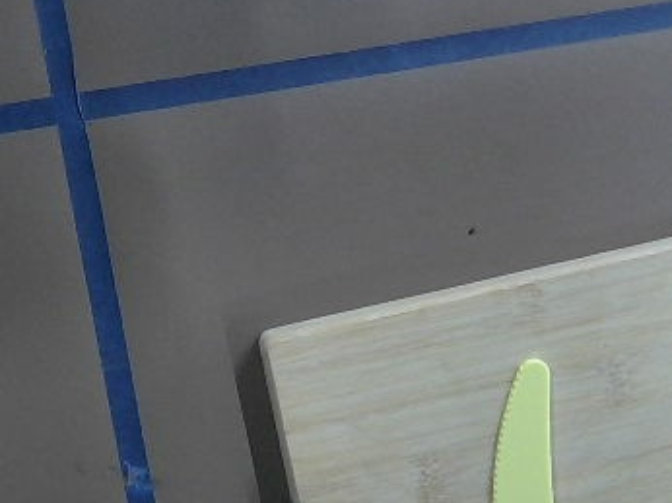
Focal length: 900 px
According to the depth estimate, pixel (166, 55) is 31.5 cm from the camera.
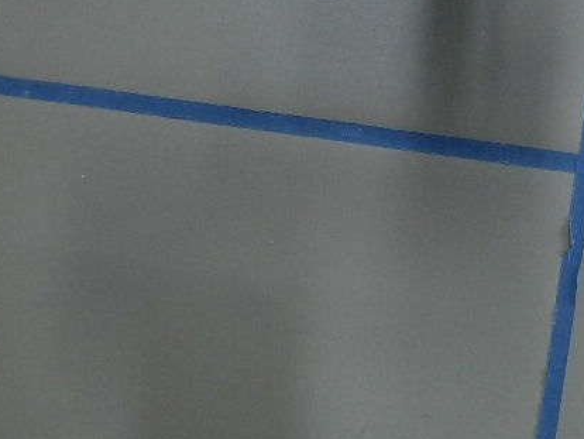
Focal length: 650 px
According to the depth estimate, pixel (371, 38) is 33.1 cm from the camera.
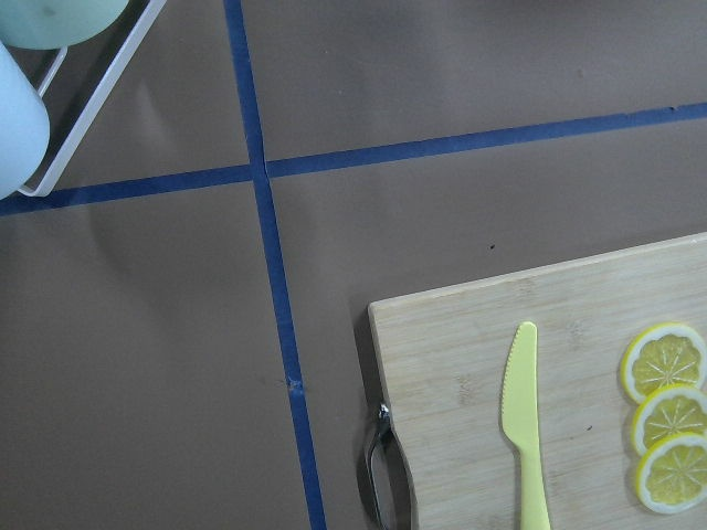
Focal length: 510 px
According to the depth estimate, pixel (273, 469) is 32.4 cm from the camera.
